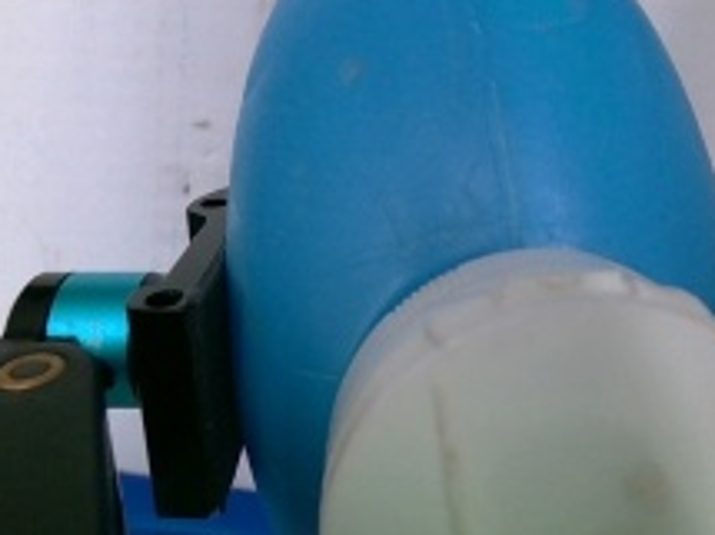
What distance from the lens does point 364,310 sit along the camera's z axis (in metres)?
0.079

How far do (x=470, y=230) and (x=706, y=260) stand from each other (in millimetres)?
32

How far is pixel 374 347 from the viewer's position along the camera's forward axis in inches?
2.60

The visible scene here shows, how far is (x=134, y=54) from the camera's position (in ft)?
1.097

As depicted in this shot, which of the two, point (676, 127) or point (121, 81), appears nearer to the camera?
point (676, 127)

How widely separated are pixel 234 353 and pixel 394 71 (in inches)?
1.57

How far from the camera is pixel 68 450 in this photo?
0.065m

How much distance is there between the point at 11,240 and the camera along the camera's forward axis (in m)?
0.359

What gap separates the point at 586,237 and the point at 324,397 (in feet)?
0.111

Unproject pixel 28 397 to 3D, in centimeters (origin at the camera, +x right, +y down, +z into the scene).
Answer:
(-3.1, 1.2, 7.2)

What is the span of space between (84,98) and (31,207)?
0.196 feet

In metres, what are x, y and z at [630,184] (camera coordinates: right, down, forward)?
(0.031, -0.010, 0.081)

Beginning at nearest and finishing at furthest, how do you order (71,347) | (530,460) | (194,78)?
(530,460), (71,347), (194,78)

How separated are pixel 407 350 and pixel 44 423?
0.111 feet

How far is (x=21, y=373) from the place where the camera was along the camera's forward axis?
0.077 meters

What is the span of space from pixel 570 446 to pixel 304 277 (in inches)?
1.51

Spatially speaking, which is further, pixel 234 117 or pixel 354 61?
pixel 234 117

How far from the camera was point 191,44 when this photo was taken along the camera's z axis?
0.332 metres

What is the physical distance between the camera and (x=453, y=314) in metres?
0.061

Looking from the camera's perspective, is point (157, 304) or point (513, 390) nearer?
point (513, 390)

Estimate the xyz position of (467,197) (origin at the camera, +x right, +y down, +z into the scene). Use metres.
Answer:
(0.012, -0.008, 0.078)

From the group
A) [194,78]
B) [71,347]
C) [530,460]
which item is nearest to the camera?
[530,460]

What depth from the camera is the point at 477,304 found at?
6.2cm
